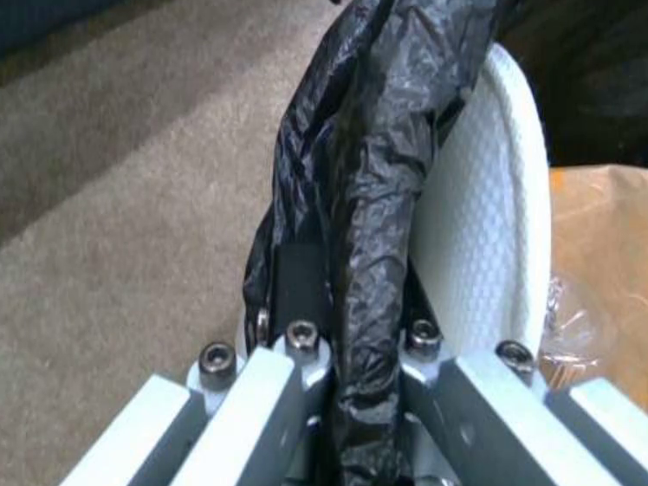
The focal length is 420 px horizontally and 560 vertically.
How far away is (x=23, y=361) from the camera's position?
35.8 cm

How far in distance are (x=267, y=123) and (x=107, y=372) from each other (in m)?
0.308

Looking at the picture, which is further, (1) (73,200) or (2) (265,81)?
(2) (265,81)

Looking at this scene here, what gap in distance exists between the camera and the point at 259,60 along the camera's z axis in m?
0.601

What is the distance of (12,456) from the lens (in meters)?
0.333

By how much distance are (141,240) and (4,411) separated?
0.548 ft

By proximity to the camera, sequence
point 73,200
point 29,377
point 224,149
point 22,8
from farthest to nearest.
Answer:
1. point 224,149
2. point 73,200
3. point 29,377
4. point 22,8

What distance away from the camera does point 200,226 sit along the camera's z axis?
47.6cm

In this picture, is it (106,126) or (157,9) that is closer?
(106,126)

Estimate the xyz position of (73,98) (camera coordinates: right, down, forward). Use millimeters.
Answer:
(-286, -124, 459)

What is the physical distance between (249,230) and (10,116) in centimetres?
27.1

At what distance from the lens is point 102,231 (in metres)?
0.426

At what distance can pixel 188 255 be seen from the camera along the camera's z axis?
45.9cm

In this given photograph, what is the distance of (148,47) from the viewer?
52.4 centimetres

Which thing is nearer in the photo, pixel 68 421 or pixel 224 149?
pixel 68 421

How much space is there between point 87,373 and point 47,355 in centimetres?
3.7

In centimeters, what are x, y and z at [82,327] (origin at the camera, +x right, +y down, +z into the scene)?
(-23.1, 6.0, 38.9)

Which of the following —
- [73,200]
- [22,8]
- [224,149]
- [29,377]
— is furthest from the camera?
[224,149]

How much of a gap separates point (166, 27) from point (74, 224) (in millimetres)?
246

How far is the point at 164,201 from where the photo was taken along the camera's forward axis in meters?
0.467

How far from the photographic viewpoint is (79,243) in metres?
0.412

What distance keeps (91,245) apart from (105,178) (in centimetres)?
6.3

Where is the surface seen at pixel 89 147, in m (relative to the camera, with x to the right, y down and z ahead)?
(-0.260, -0.079, 0.449)
